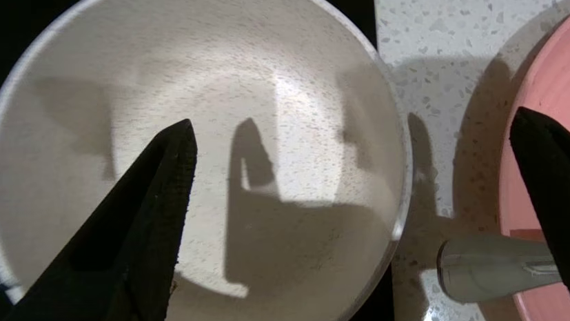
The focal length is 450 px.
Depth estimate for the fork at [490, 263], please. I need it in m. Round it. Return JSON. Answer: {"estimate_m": 0.13}
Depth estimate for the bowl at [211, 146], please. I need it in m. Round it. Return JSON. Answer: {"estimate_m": 0.18}
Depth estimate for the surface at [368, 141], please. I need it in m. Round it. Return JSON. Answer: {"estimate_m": 0.16}
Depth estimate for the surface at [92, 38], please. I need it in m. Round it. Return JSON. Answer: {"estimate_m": 0.15}
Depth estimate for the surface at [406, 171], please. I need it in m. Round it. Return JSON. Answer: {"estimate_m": 0.13}
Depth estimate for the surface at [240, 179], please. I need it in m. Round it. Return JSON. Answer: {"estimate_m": 0.17}
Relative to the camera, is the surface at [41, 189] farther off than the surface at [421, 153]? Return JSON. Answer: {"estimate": false}
